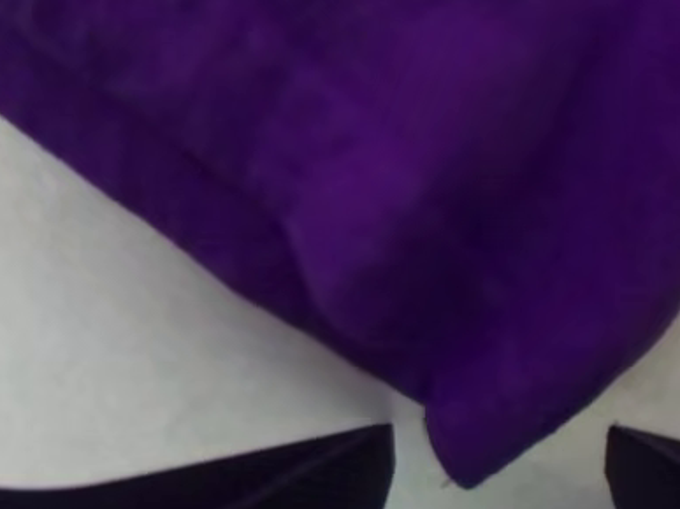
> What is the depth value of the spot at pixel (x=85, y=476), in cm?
13.6 cm, roughly.
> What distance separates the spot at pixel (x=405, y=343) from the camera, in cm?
10.3 cm.
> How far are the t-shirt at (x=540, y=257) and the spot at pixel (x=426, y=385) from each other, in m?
0.031 m or so.
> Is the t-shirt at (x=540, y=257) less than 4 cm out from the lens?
no
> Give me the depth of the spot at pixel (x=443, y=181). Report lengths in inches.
I'd estimate 3.5 in.
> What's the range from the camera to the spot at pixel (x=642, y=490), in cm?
The camera is 8.5 cm from the spot at pixel (x=642, y=490).
